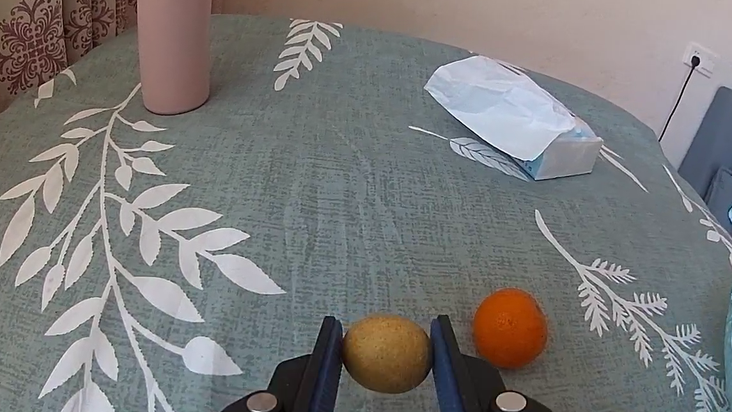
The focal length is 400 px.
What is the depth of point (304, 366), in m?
0.095
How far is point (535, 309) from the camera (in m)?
0.175
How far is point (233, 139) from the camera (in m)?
0.270
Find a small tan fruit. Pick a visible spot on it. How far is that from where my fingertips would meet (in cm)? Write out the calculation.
Where the fingertips would meet: pixel (384, 330), depth ≈ 13.1 cm
Small tan fruit: pixel (385, 352), depth ≈ 11.1 cm
Ahead = object depth - fingertip depth = 11.1 - 13.1 = -2.0 cm
Right of the fingertips ≈ 0.0 cm
Down from the fingertips ≈ 0.1 cm
Straight-line distance = √(ahead² + right² + down²) = √((-2.0)² + 0.0² + 0.1²) = 2.0 cm
